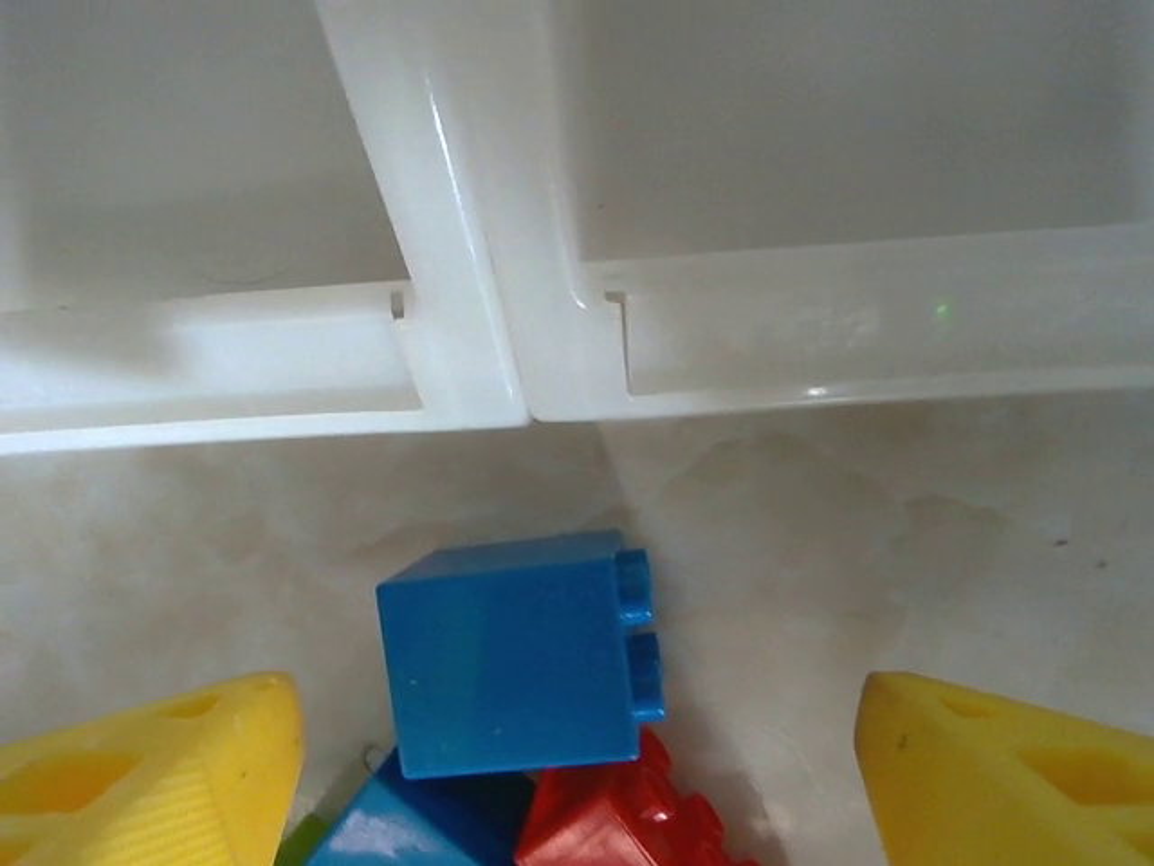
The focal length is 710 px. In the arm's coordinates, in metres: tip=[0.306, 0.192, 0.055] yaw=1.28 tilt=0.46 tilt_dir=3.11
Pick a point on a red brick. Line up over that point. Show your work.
Red brick: at (612, 827)
Where the gripper would land: (594, 667)
Error right in the image ~ 0.002 m
Error up in the image ~ -0.025 m
Image right, in the arm's axes = (cos(yaw), sin(yaw)) = (cos(1.28), sin(1.28)) = (0.287, 0.958)
Image up, in the arm's axes = (-sin(yaw), cos(yaw)) = (-0.958, 0.287)
Move = error right * image right + error up * image up = 0.002 * (0.287, 0.958) + (-0.025) * (-0.958, 0.287) = (0.025, -0.005) m
Target = tip + move = (0.306, 0.192) + (0.025, -0.005) = (0.331, 0.187) m
Distance to move = sqrt(0.025**2 + (-0.005)**2) = 0.025 m
Lined up already (within 0.02 m)? 0.025 >= 0.02, so no
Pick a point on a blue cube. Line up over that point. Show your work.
Blue cube: at (509, 650)
Where the gripper would land: (594, 667)
Error right in the image ~ -0.014 m
Error up in the image ~ 0.002 m
Image right, in the arm's axes = (cos(yaw), sin(yaw)) = (cos(1.28), sin(1.28)) = (0.287, 0.958)
Image up, in the arm's axes = (-sin(yaw), cos(yaw)) = (-0.958, 0.287)
Move = error right * image right + error up * image up = -0.014 * (0.287, 0.958) + 0.002 * (-0.958, 0.287) = (-0.006, -0.013) m
Target = tip + move = (0.306, 0.192) + (-0.006, -0.013) = (0.300, 0.179) m
Distance to move = sqrt((-0.006)**2 + (-0.013)**2) = 0.014 m
Lined up already (within 0.02 m)? 0.014 < 0.02, so yes
